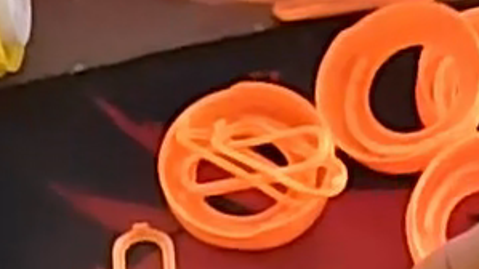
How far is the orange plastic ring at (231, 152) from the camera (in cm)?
37.6
